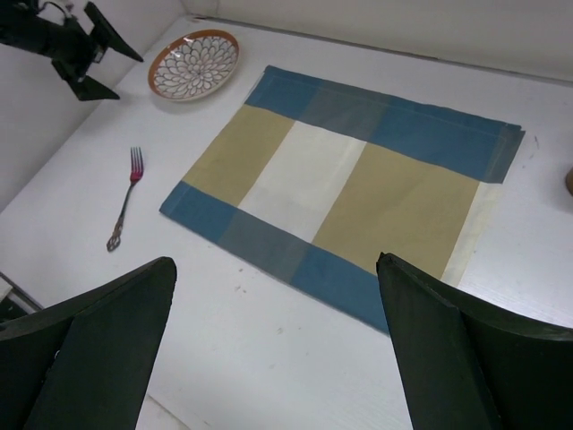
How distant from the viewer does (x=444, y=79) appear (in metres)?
0.61

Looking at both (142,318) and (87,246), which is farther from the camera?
(87,246)

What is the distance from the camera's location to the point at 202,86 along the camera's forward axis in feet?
2.38

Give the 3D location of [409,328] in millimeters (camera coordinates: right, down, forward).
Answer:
(38, 35, 111)

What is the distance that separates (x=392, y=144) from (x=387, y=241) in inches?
6.64

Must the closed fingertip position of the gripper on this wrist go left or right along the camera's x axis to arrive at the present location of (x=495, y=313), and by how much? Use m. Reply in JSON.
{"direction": "right", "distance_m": 0.054}

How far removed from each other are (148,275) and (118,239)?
54.1 centimetres

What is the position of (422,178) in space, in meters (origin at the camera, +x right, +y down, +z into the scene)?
(0.199, -0.058, 0.525)

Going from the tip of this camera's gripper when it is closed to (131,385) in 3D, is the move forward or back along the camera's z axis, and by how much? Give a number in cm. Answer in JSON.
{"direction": "back", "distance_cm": 4.2}

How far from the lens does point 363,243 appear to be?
1.632ft

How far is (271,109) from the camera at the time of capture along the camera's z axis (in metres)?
0.66

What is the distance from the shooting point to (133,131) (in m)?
0.72

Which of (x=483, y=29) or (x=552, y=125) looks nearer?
(x=552, y=125)

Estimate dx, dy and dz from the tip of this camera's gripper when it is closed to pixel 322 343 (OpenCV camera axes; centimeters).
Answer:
(4.9, 14.2, 30.4)

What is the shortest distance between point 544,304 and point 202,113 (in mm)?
633

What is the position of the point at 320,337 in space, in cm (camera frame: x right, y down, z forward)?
(4.2, 15.5, 45.7)

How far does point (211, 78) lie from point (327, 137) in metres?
0.30

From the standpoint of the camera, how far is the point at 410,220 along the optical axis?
1.635 ft

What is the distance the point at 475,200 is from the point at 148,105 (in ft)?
2.14

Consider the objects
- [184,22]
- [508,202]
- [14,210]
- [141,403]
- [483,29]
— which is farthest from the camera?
[184,22]

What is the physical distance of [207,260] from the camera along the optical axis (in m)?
0.55

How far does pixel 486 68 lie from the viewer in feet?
1.97

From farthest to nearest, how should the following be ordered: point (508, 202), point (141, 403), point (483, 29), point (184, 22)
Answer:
point (184, 22), point (483, 29), point (508, 202), point (141, 403)

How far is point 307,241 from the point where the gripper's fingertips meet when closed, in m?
0.37

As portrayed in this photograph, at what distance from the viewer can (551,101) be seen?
540 mm

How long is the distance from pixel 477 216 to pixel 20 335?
0.52 meters

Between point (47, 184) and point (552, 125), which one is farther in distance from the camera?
point (47, 184)
